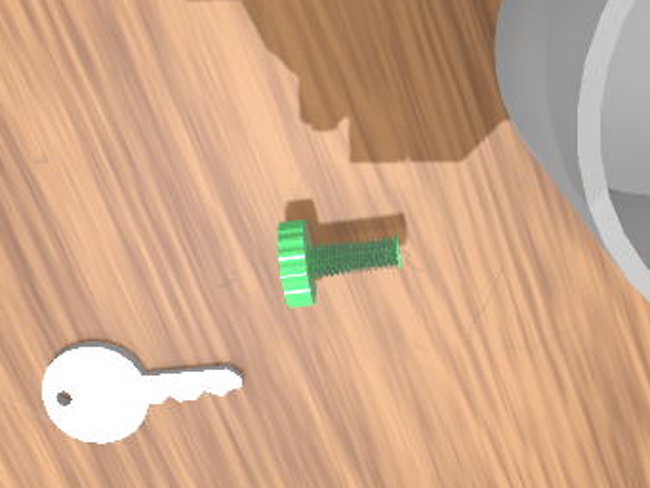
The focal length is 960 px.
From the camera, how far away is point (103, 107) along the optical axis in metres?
0.215

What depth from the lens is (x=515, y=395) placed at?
232mm

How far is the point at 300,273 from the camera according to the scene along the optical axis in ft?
0.673

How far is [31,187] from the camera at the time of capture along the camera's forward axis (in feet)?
0.726

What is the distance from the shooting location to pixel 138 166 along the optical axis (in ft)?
0.717

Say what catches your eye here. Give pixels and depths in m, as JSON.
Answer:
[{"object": "key", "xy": [119, 389], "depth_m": 0.232}, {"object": "bolt", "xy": [325, 260], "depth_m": 0.211}]

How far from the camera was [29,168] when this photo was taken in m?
0.220

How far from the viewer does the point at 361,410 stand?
0.771ft

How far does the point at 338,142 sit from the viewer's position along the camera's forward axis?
0.705ft
